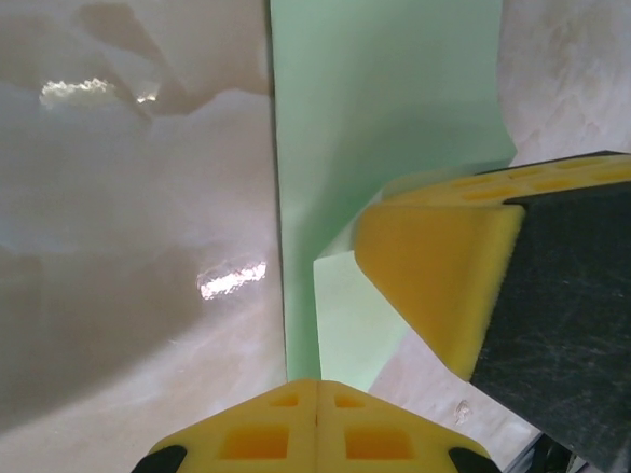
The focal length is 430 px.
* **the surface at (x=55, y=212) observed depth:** 3.1 in
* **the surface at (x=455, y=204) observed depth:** 3.2 in
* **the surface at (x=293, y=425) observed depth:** 2.8 in
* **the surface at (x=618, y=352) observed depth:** 2.6 in
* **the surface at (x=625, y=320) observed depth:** 2.6 in
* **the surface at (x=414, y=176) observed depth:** 4.8 in
